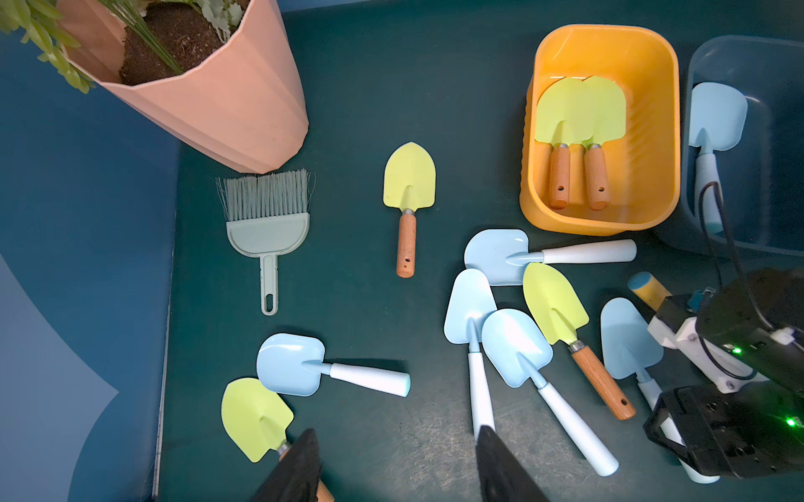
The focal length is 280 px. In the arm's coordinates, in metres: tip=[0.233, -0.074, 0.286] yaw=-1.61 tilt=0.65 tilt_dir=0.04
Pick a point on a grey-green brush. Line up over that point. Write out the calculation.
Grey-green brush: pixel (267, 226)
Where the gripper would land: (410, 346)
Offset right in the picture ≈ -0.199 m
Offset up in the picture ≈ 0.154 m
Picture right, in the arm's axes = (cos(yaw), sin(yaw)) = (cos(-1.61), sin(-1.61)) = (-0.039, -0.999)
Picture up, in the arm's axes = (-sin(yaw), cos(yaw)) = (0.999, -0.039)
Move = offset right × picture right + offset up × picture up = -0.199 × (-0.039, -0.999) + 0.154 × (0.999, -0.039) = (0.162, 0.193) m
Target = tip + move = (0.233, -0.074) + (0.162, 0.193) = (0.395, 0.119) m
Distance to move = √(0.162² + 0.193²) = 0.252 m
Lined up before moving (within 0.02 m)? 0.252 ≥ 0.02, so no
